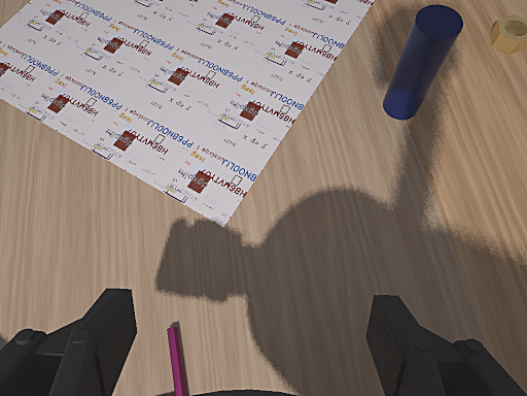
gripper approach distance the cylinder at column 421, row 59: 79 mm
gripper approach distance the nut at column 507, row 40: 137 mm
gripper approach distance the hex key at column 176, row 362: 18 mm
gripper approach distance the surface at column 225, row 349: 25 mm
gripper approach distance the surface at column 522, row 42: 135 mm
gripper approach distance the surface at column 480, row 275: 44 mm
